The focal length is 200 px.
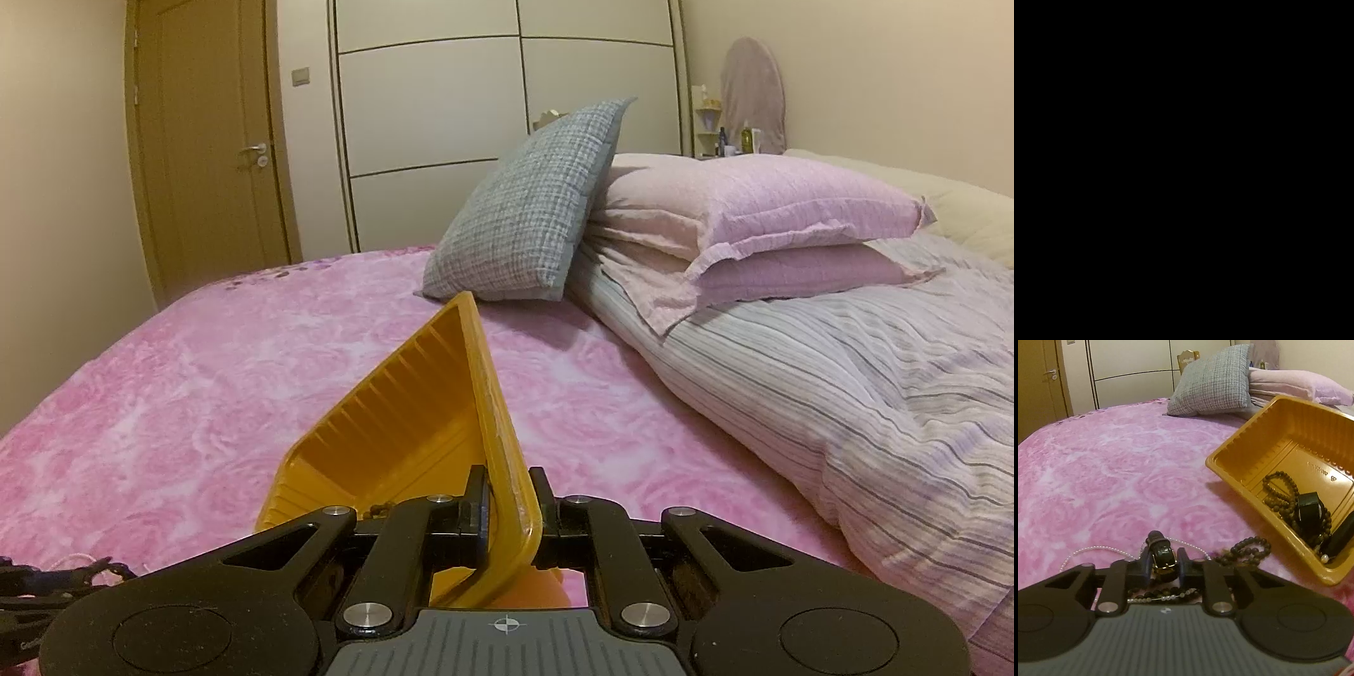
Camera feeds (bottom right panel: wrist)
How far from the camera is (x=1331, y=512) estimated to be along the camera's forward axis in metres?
0.207

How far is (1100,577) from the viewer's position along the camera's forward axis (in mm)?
84

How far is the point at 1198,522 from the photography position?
0.242m

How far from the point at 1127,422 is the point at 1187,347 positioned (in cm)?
180.7

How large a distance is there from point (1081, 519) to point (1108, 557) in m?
0.092

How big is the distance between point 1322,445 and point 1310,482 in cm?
7.6

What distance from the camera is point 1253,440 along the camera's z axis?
313 millimetres

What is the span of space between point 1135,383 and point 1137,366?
0.206 m

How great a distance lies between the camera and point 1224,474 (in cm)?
27.3

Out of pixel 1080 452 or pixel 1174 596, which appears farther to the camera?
pixel 1080 452

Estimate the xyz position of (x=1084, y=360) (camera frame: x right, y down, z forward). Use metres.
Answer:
(-0.988, -1.512, 1.354)

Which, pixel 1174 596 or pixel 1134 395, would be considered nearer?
pixel 1174 596

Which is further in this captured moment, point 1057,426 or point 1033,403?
point 1033,403

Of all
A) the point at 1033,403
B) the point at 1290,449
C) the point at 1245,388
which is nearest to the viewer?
the point at 1290,449

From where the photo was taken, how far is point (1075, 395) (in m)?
1.539

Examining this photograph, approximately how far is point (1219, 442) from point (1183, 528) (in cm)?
34.1

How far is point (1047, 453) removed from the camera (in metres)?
0.498

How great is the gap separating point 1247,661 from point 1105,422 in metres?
0.906

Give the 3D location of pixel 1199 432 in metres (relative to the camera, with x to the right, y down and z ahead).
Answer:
(0.044, -0.230, 0.567)

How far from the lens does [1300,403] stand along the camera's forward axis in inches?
9.97

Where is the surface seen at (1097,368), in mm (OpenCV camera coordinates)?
(-867, -1442, 1479)

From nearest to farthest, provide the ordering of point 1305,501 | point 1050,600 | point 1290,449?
point 1050,600 < point 1305,501 < point 1290,449

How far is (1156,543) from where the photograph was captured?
13.3 centimetres
